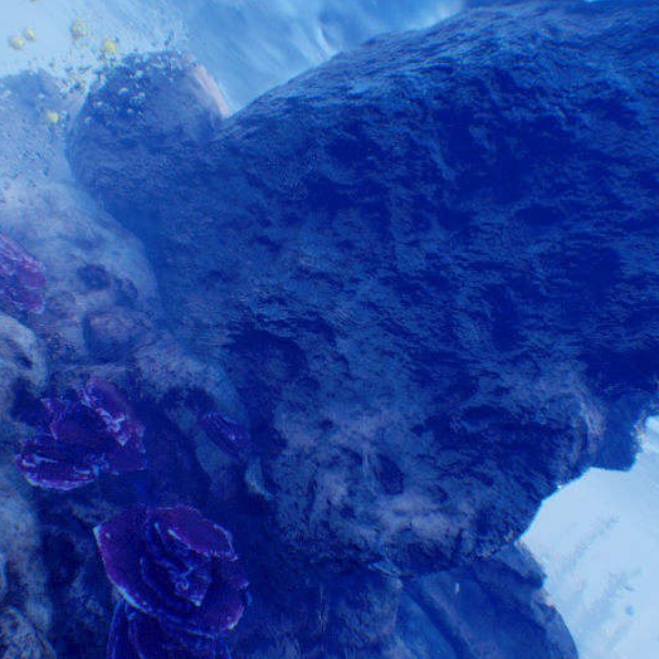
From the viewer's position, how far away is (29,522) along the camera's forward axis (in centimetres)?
386

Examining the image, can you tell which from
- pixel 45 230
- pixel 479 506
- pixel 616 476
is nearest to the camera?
pixel 479 506

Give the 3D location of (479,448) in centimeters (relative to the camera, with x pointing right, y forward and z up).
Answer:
(210, 583, -167)

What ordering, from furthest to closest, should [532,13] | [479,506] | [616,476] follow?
1. [616,476]
2. [532,13]
3. [479,506]

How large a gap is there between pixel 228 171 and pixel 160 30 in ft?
68.9

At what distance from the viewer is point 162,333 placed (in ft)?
22.9

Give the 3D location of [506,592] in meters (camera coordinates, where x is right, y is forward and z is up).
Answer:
(2.74, 6.55, -4.12)

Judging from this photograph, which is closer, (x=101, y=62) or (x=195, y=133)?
(x=195, y=133)

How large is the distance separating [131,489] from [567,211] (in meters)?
7.62

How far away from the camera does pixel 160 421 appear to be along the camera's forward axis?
20.2ft

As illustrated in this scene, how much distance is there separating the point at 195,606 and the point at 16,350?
3.64 m

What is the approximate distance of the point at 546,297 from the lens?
6464mm

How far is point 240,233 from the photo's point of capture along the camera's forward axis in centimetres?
726

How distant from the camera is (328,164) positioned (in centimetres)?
688

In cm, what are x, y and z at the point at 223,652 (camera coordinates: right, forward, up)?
(-120, 454, -362)

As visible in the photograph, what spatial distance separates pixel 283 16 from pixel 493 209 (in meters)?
10.9

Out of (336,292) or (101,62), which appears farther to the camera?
(101,62)

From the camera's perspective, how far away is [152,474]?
581cm

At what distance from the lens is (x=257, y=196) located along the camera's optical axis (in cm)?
719

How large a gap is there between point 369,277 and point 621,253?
3618 millimetres

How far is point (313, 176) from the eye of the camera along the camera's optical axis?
699 cm

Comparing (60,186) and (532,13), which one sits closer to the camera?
(532,13)

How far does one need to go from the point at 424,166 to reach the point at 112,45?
370 inches
